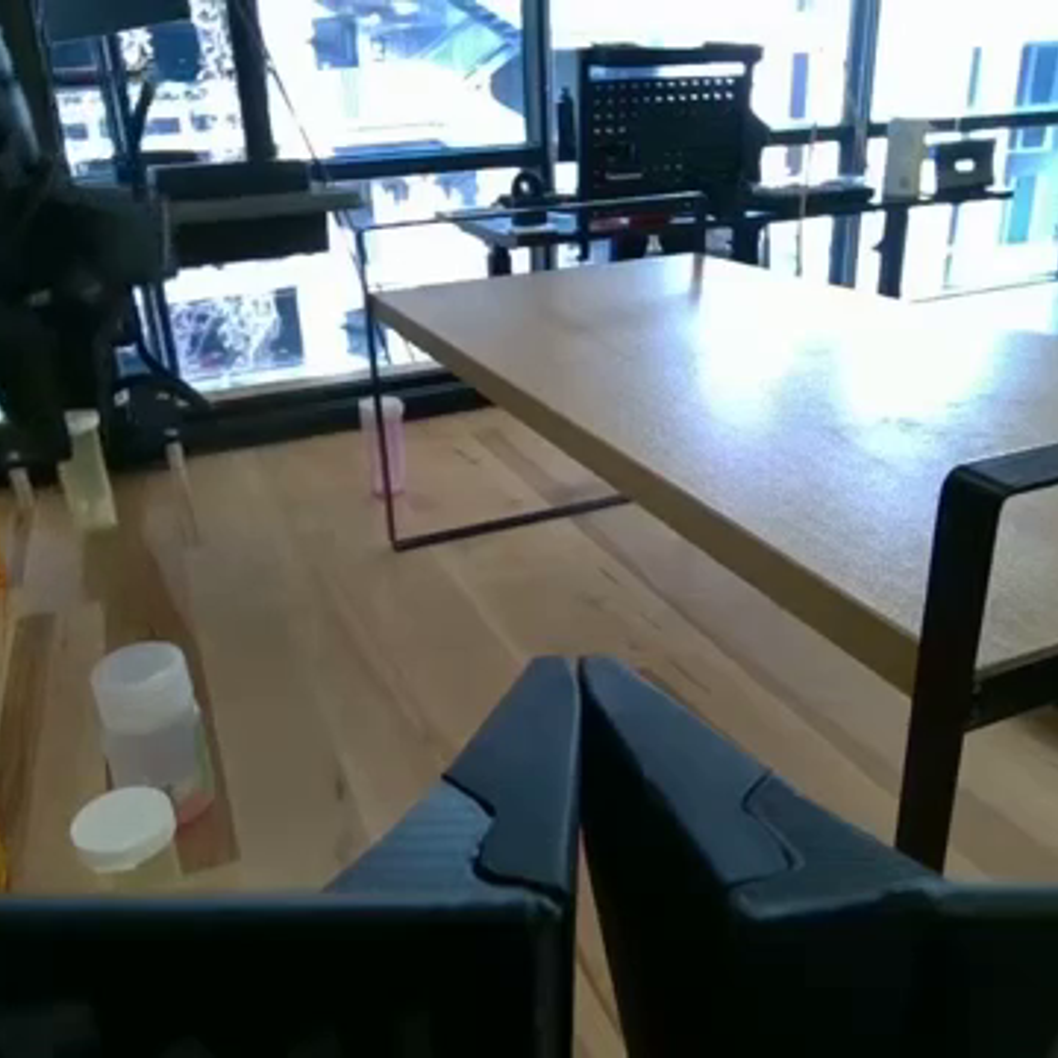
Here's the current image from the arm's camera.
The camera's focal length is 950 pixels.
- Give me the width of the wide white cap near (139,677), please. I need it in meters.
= 0.032
